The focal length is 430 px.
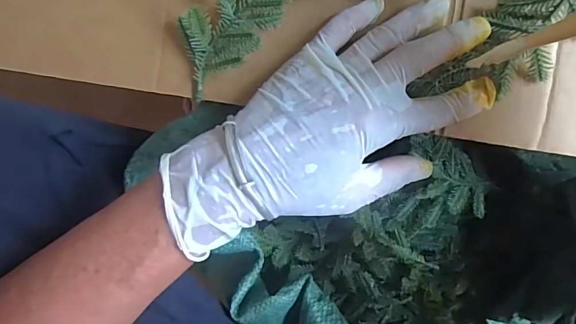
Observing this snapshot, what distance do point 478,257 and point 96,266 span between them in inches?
15.80

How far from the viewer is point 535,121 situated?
10.10 inches

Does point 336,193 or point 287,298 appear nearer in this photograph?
point 336,193

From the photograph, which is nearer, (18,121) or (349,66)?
(349,66)

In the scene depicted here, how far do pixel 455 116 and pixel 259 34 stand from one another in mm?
132

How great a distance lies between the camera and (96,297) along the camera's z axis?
0.755 feet

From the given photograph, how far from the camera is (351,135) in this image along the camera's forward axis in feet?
0.743

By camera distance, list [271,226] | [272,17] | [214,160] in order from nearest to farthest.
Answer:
1. [214,160]
2. [272,17]
3. [271,226]

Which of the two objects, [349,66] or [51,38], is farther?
[51,38]

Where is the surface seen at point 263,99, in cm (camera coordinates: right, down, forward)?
(-1.4, -3.7, 25.1)

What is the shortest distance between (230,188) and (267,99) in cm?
5.7

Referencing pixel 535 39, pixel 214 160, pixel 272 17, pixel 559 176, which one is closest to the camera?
pixel 535 39

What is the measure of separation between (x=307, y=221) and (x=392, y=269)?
0.120 metres

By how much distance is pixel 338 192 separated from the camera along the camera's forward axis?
0.774 ft

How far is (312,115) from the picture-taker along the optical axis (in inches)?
9.06

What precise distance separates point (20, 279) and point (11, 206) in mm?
66

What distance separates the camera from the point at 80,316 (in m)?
0.232

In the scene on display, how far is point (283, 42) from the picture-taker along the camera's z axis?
279mm

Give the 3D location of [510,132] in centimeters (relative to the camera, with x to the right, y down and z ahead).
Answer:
(14.1, -1.9, 26.0)

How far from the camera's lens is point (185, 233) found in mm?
227

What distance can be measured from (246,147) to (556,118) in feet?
0.629

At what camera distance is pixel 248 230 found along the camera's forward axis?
412 millimetres

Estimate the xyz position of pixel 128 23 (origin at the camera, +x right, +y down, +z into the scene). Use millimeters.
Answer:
(-109, -96, 293)
